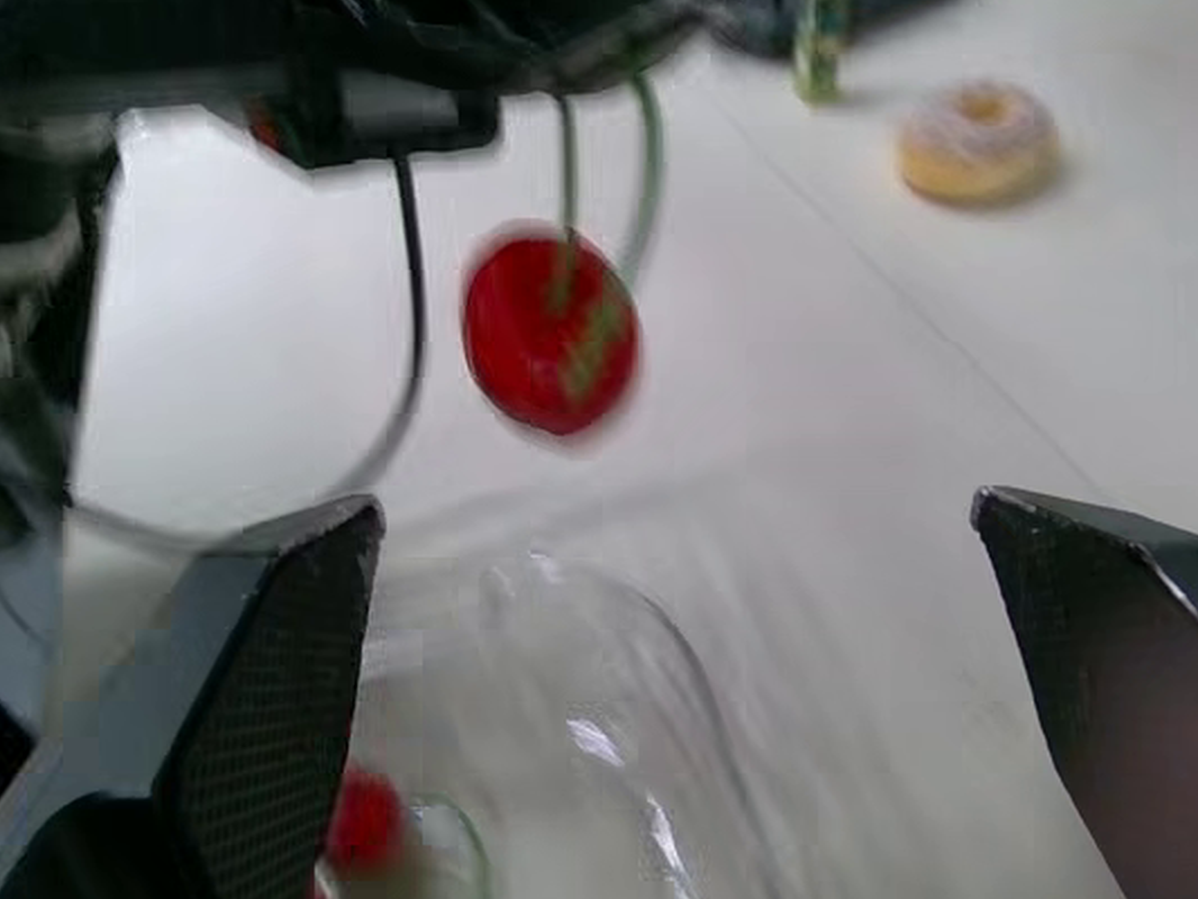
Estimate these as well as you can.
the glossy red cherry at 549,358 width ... 3 cm
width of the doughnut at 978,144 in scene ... 8 cm
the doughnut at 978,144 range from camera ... 45 cm
